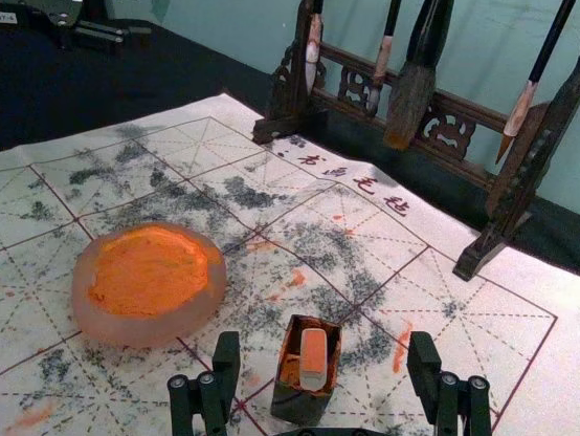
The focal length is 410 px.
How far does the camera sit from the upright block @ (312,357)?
17.3 centimeters
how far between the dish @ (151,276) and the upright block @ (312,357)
13.5 centimeters
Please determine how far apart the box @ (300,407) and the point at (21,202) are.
27.7 centimeters
